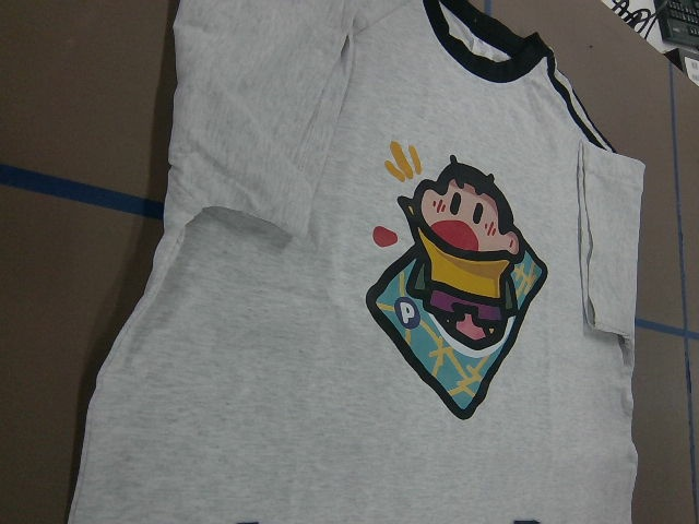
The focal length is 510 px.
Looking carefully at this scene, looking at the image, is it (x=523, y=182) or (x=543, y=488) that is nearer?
(x=543, y=488)

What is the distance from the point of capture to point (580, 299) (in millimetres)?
517

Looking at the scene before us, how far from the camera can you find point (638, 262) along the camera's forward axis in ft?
1.960

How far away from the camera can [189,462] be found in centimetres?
27.8

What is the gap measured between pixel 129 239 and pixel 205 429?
4.49 inches

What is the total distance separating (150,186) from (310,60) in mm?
147

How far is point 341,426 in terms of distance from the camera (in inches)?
13.23

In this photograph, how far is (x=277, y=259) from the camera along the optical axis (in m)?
0.326

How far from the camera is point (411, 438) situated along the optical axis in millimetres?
369

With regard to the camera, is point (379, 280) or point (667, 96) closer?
point (379, 280)

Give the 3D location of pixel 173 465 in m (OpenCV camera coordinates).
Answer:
(-0.095, 0.109, 0.273)

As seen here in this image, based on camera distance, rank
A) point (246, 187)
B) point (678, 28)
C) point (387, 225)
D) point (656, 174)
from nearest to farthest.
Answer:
point (246, 187), point (387, 225), point (656, 174), point (678, 28)

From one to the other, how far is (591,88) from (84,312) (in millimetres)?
578

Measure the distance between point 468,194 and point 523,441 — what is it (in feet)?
0.718

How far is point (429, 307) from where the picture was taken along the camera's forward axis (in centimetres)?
39.6

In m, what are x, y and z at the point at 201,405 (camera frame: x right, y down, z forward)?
(-0.083, 0.080, 0.285)

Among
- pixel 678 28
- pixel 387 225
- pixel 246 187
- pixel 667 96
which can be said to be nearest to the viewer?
pixel 246 187

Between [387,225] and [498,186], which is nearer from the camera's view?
[387,225]

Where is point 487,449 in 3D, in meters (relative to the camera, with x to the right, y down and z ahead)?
(0.112, 0.151, 0.412)

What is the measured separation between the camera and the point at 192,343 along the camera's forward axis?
28.6 centimetres

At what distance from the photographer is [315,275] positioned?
13.35 inches

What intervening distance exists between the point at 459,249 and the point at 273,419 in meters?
0.208

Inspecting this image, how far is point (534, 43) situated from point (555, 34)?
58 millimetres
